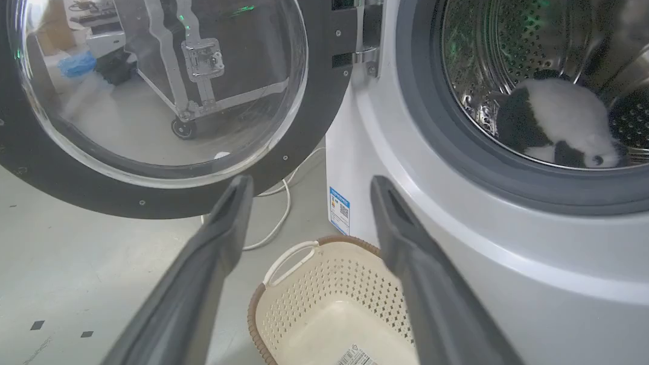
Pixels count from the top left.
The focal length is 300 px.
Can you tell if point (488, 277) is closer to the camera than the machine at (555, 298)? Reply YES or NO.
NO.
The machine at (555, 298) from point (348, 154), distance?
34.5 centimetres.
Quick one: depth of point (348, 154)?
54.4 centimetres.
